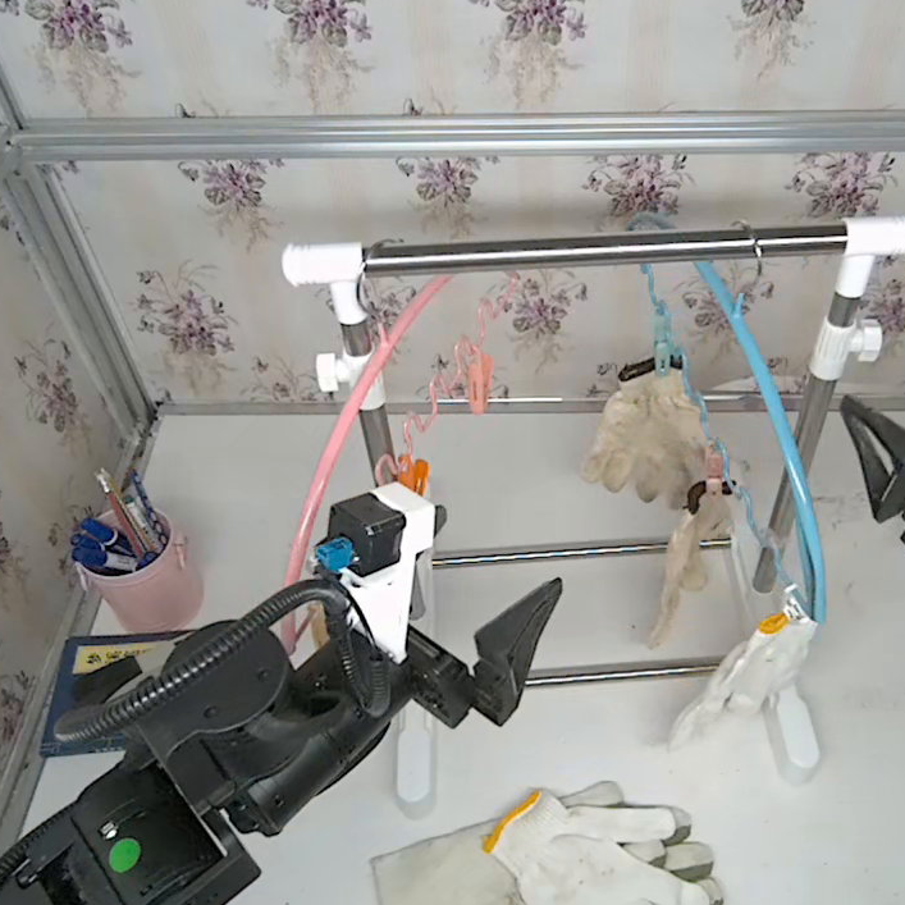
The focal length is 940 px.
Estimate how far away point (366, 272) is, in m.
0.63
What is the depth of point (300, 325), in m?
1.18
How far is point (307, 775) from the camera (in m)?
0.48
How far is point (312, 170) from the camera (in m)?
1.04
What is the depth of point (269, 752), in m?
0.44
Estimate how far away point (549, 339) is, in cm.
121.3
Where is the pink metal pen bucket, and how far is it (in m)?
(172, 574), 0.937 m
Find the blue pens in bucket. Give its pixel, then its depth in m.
(129, 538), 0.978 m
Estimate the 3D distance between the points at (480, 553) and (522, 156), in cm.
44.5
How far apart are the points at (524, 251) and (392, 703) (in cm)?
31.2
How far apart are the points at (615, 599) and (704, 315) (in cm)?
39.5
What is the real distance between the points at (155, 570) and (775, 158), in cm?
79.2
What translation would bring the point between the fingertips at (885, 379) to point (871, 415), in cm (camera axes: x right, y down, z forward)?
-2.1, 2.6, -3.5
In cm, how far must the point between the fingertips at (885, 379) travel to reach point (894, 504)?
9.3
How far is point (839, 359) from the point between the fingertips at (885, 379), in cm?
12.9
